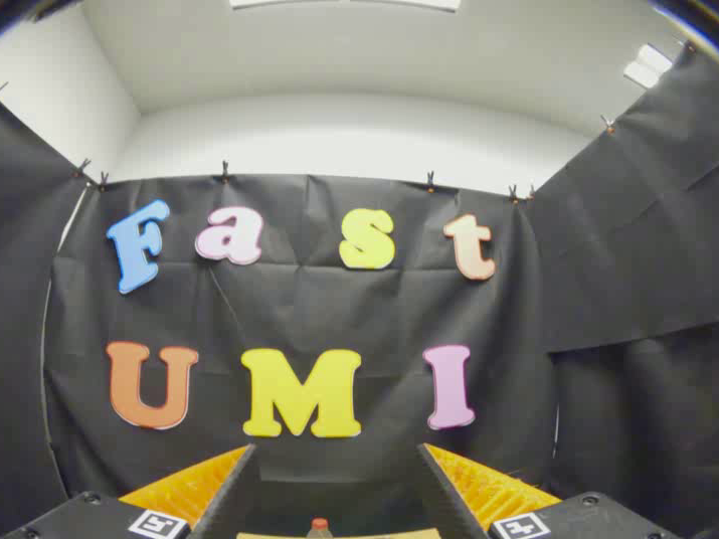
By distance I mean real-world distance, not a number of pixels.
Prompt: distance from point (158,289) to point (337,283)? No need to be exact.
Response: 61 centimeters

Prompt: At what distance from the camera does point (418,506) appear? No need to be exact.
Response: 76 centimeters

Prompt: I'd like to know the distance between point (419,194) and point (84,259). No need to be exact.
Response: 134 centimeters

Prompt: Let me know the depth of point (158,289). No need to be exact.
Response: 93 centimeters

